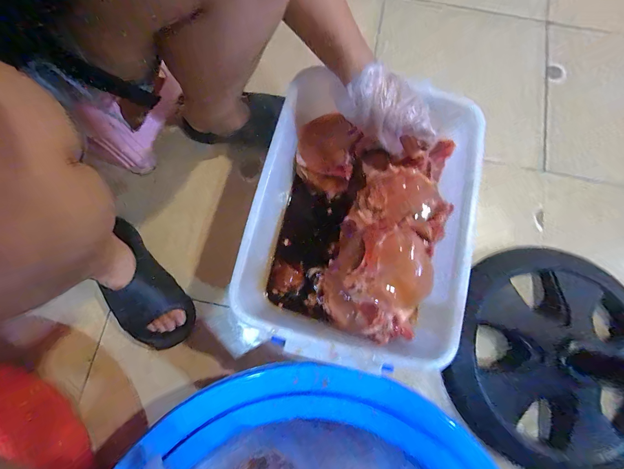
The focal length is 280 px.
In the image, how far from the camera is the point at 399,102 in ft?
1.209

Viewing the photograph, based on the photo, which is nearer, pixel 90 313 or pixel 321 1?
pixel 321 1

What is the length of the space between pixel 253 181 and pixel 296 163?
128mm

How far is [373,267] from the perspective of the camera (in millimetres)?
377

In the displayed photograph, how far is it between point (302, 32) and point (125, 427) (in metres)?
0.673

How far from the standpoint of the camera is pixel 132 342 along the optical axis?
1.698ft

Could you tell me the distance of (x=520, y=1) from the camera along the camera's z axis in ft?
2.384

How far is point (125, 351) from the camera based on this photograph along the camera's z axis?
1.676 ft

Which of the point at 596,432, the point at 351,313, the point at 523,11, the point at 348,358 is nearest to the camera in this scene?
the point at 348,358

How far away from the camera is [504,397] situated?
19.52 inches

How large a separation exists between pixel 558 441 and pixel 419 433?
33.8 cm

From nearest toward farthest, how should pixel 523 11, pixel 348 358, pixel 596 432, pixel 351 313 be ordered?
pixel 348 358 < pixel 351 313 < pixel 596 432 < pixel 523 11

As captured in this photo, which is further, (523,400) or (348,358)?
(523,400)

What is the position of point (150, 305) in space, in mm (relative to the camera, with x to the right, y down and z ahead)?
(-286, 126, 491)

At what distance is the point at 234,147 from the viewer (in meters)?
0.576

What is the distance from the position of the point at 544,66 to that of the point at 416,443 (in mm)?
792

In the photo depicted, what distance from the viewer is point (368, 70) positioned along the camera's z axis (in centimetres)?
34.2

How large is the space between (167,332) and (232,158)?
354 millimetres

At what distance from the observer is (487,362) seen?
0.503m

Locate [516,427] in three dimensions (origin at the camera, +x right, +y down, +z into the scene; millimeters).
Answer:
(359, 338, 488)

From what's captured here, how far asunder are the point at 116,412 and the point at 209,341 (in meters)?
0.183

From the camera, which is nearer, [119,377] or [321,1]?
[321,1]

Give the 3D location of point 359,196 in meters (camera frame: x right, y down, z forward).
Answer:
(0.077, -0.061, 0.446)
